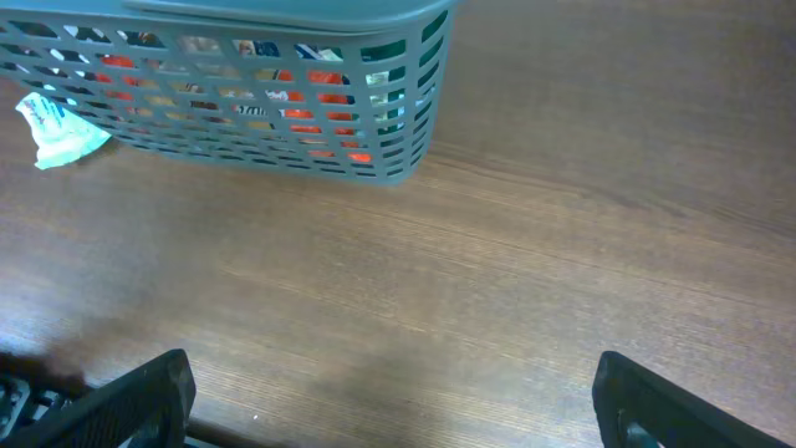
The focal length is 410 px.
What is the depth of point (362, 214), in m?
0.441
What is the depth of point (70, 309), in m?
0.432
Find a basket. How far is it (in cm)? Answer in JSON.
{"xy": [282, 88], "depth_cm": 26.3}
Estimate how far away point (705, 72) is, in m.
0.466
